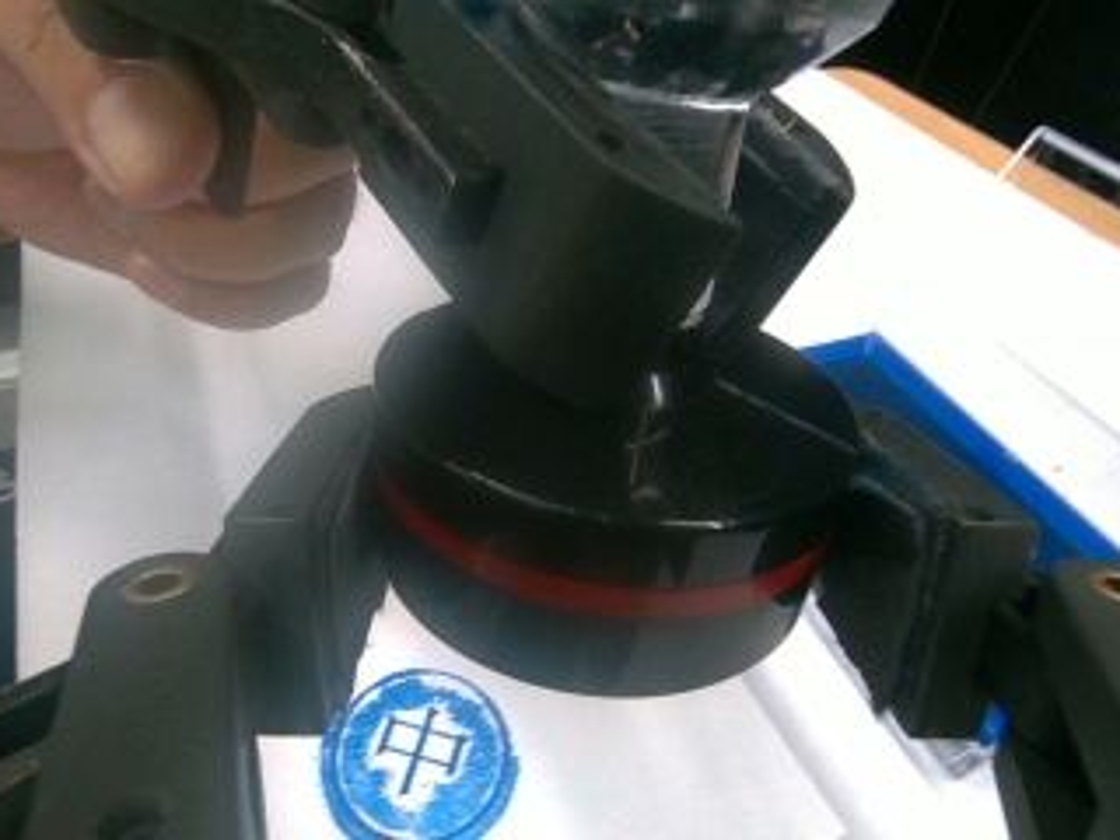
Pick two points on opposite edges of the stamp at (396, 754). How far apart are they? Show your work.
Actual size: about 4.2 cm
Endpoints: (323, 754), (512, 754)
Apparent size = 512 - 323 = 189 px
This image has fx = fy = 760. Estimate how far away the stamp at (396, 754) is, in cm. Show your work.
Depth = focal length * actual size / apparent size = 760 * 4.2 / 189 = 16.9 cm
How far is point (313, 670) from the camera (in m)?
0.07
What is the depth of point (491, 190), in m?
0.07
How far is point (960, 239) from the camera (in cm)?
37.7
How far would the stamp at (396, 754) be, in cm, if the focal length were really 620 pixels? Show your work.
Depth = focal length * actual size / apparent size = 620 * 4.2 / 189 = 13.8 cm
